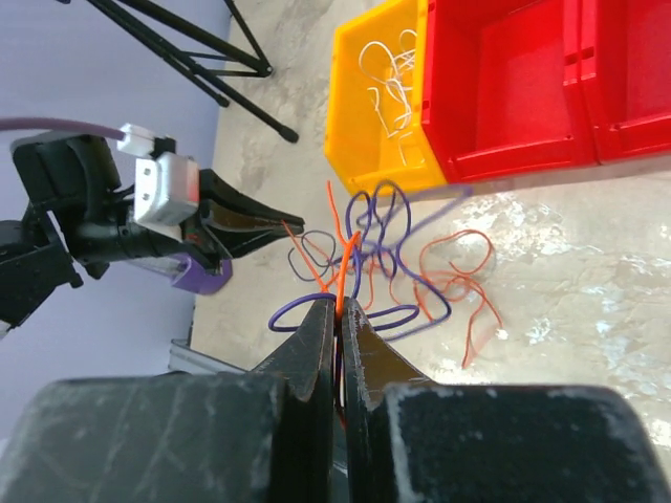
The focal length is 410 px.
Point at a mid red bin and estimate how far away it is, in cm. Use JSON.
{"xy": [504, 114], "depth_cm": 37.3}
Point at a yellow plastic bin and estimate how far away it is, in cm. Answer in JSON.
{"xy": [364, 157], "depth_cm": 45.7}
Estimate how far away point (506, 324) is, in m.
0.351
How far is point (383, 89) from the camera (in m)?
0.472
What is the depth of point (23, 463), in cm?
3.0
